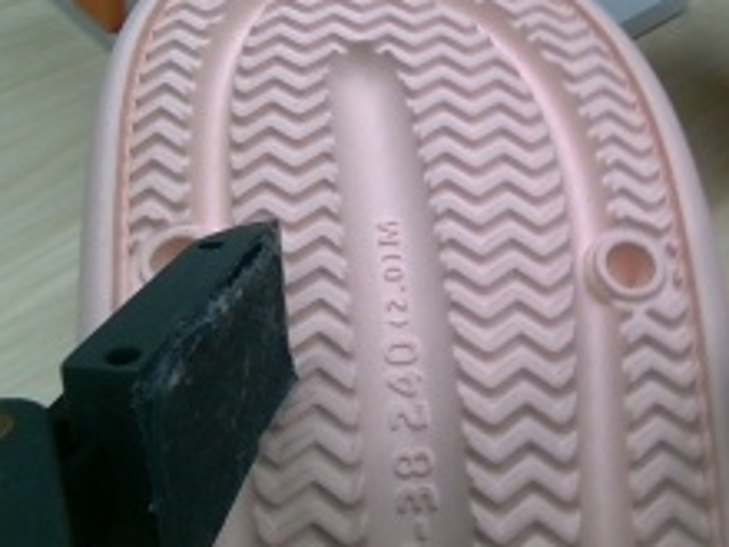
What's the camera's distance to the spot at pixel (644, 502)? Give it in cm.
Answer: The camera sees the spot at pixel (644, 502) at a depth of 9 centimeters.
In the actual world, the spot at pixel (644, 502) is how far from the spot at pixel (551, 349)? Give it in cm.
Answer: Between the spot at pixel (644, 502) and the spot at pixel (551, 349), the distance is 2 centimeters.
Guess how far the spot at pixel (531, 522) is from the lens. Give it in cm.
Answer: The z-distance from the camera to the spot at pixel (531, 522) is 9 centimeters.
Distance of the spot at pixel (432, 253) relative to the spot at pixel (531, 522)? Give it in cm.
Answer: The real-world distance between the spot at pixel (531, 522) and the spot at pixel (432, 253) is approximately 4 centimeters.
Estimate the distance from the camera to the spot at pixel (511, 260). Give it in cm.
Answer: The estimated depth of the spot at pixel (511, 260) from the camera is 10 centimeters.
From the camera, how far is the spot at pixel (521, 223)? Give it in cm.
Answer: In this image, the depth of the spot at pixel (521, 223) is roughly 11 centimeters.
